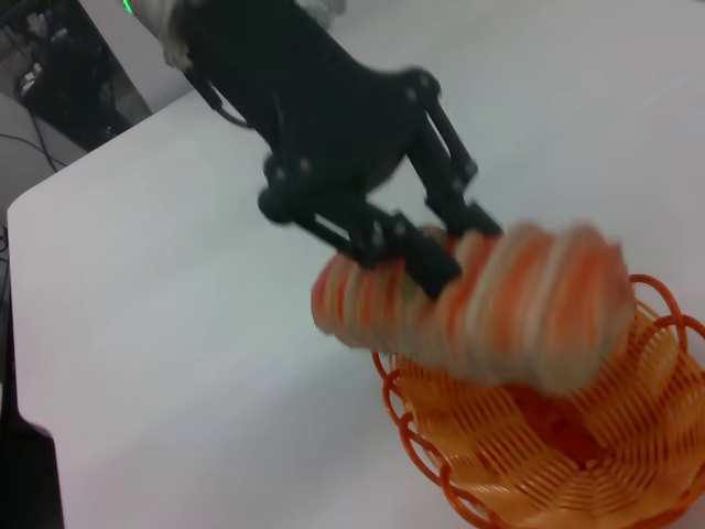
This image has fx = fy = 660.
> From this vantage point, how far off is the spot at pixel x=270, y=323?
(A) 11.7 inches
(B) 38.1 inches
(C) 17.3 inches
(D) 25.7 inches
(C) 17.3 inches
> What's the camera's distance to the spot at pixel x=679, y=20?
(A) 31.3 inches
(B) 48.6 inches
(C) 75.4 inches
(D) 20.1 inches
(D) 20.1 inches
> The basket at pixel x=551, y=452: less than 20 inches from camera?
(A) No
(B) Yes
(B) Yes
> Depth estimate for the spot at pixel x=519, y=433, please.
(A) 8.0 inches
(B) 22.8 inches
(C) 16.1 inches
(D) 11.4 inches
(D) 11.4 inches
> camera to the spot at pixel x=51, y=97 distance pls
(A) 67.1 inches
(B) 115.2 inches
(A) 67.1 inches
> From the camera's point of view, which is nearer: the spot at pixel x=683, y=470 or the spot at pixel x=555, y=207?
(A) the spot at pixel x=683, y=470
(B) the spot at pixel x=555, y=207
(A) the spot at pixel x=683, y=470
> What's the z-distance of the spot at pixel x=467, y=459 from the camera?
(A) 6.3 inches
(B) 11.0 inches
(B) 11.0 inches
